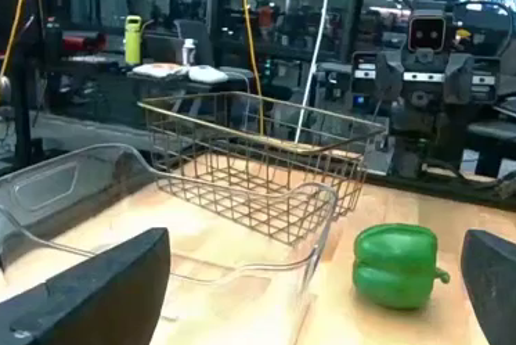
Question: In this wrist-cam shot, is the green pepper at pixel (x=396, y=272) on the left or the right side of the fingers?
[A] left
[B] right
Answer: B

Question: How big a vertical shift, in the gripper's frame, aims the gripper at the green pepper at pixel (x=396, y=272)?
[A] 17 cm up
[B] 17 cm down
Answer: B

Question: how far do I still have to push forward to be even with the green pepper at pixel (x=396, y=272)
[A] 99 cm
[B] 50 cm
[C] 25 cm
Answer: C

